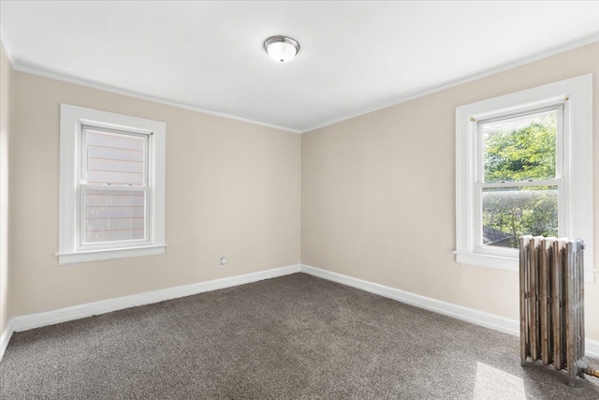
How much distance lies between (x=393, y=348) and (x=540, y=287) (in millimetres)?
1161

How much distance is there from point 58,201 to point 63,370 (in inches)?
63.7

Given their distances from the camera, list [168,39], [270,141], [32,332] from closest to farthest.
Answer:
[168,39] < [32,332] < [270,141]

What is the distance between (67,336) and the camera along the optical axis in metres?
2.55

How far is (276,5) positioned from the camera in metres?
1.83

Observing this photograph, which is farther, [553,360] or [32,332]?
[32,332]

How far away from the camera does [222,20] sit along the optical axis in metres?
1.98

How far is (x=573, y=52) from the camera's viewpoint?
2.31 m

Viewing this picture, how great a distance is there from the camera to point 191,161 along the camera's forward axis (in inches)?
148

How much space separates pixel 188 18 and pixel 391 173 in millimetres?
2691

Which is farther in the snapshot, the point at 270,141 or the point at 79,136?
the point at 270,141

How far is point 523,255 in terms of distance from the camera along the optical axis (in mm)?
2105

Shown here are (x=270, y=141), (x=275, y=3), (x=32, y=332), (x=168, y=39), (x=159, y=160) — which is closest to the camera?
(x=275, y=3)

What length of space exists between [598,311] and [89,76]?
4.93 metres

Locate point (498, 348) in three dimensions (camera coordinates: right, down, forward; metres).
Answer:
(1.64, 1.22, 2.35)

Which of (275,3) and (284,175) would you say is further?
(284,175)

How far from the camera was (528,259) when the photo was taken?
2.07m

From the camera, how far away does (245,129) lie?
4312 millimetres

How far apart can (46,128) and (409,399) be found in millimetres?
3840

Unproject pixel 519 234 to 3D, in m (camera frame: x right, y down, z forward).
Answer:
(2.07, 0.32, 2.68)

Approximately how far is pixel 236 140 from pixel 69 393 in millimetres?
3242

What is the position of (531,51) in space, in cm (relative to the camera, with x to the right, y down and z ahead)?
(195, -125, 239)

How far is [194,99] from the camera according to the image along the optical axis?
352 cm
